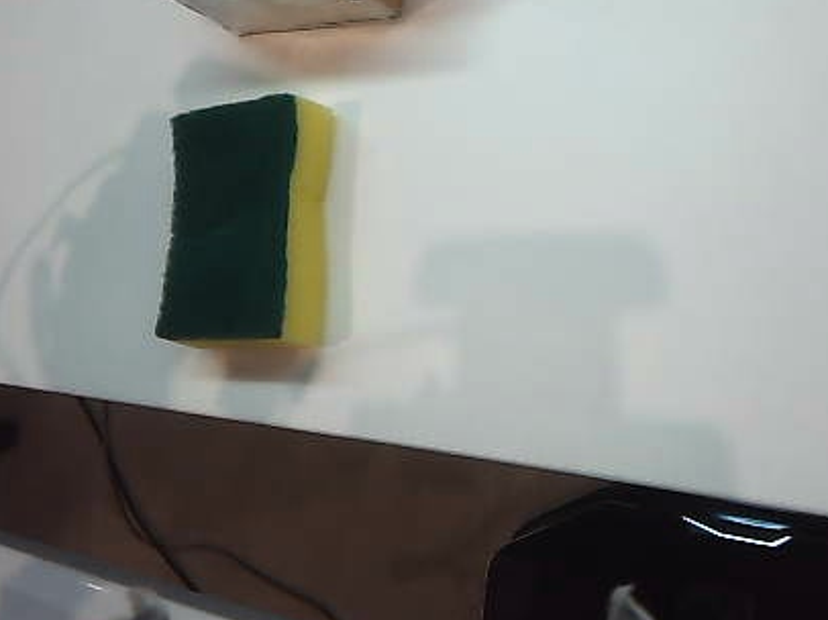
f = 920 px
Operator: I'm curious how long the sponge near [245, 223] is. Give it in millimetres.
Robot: Estimated 102 millimetres.
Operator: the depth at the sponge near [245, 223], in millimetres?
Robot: I'd estimate 385 millimetres.
